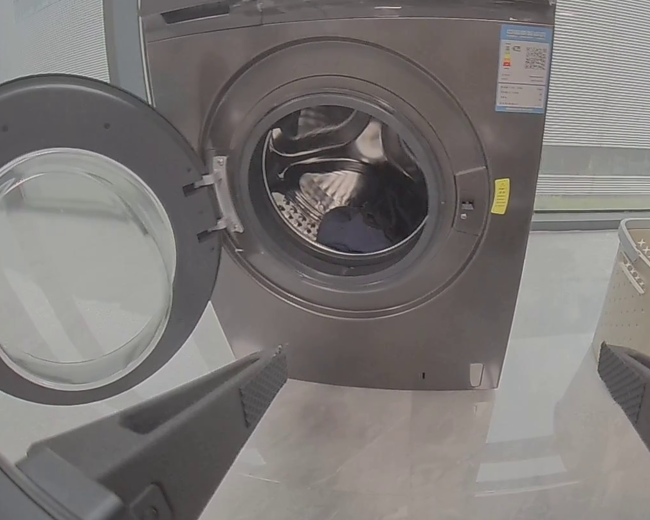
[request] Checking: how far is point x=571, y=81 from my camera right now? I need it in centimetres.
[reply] 81.6 cm
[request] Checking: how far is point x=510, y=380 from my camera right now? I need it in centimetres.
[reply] 67.8 cm
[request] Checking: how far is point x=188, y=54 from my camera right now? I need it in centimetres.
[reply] 43.1 cm
